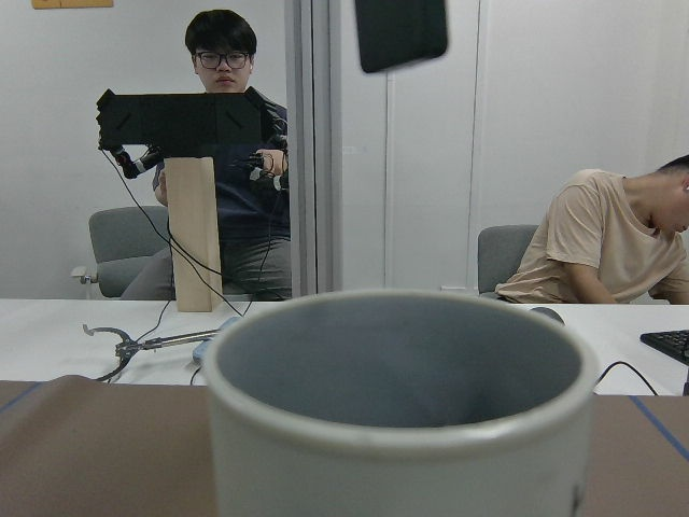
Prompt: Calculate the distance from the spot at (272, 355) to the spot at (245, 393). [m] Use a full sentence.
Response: In the real scene, the spot at (272, 355) and the spot at (245, 393) are separated by 0.013 m, point to point.

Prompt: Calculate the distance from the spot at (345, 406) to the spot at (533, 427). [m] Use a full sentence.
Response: In the real scene, the spot at (345, 406) and the spot at (533, 427) are separated by 0.070 m, point to point.

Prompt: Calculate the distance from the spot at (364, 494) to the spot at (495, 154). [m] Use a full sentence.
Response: In the real scene, the spot at (364, 494) and the spot at (495, 154) are separated by 2.542 m, point to point.

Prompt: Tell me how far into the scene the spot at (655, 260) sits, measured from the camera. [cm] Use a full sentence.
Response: The spot at (655, 260) has a depth from the camera of 146.4 cm.

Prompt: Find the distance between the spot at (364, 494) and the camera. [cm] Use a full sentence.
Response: The spot at (364, 494) lies at roughly 8.0 cm from the camera.

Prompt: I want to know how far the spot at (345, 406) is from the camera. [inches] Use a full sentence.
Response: The depth of the spot at (345, 406) is 5.9 in.

